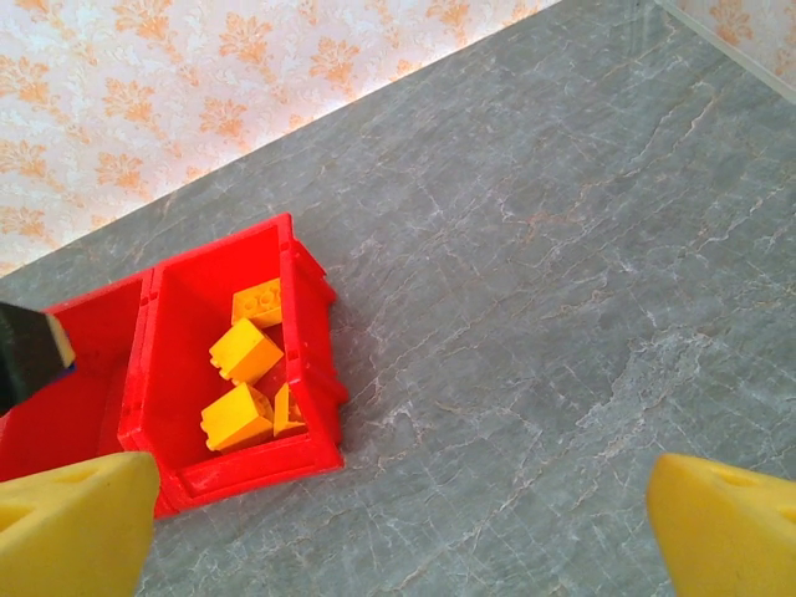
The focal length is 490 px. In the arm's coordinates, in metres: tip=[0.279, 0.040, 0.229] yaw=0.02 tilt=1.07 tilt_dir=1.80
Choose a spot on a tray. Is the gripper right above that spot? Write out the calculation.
Tray: pixel (311, 373)
Going straight down, the gripper lands at: (547, 564)
Error right in the picture ≈ -0.116 m
Error up in the picture ≈ 0.101 m
Picture right, in the arm's axes = (cos(yaw), sin(yaw)) = (cos(0.02), sin(0.02)) = (1.000, 0.020)
Picture up, in the arm's axes = (-sin(yaw), cos(yaw)) = (-0.020, 1.000)
Move = error right × picture right + error up × picture up = -0.116 × (1.000, 0.020) + 0.101 × (-0.020, 1.000) = (-0.118, 0.099) m
Goal = tip + move = (0.279, 0.040) + (-0.118, 0.099) = (0.161, 0.139) m
Distance to move = √((-0.118)² + 0.099²) = 0.154 m
Lined up (within 0.02 m)? 0.154 ≥ 0.02, so no
